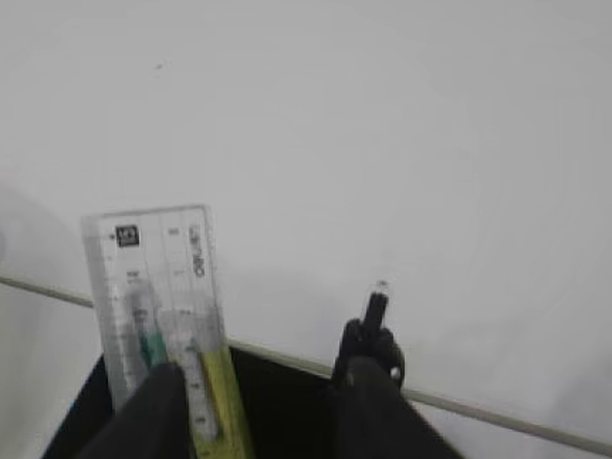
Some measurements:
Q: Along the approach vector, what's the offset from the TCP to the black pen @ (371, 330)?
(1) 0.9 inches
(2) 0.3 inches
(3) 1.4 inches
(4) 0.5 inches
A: 3
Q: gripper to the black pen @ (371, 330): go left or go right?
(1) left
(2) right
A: 2
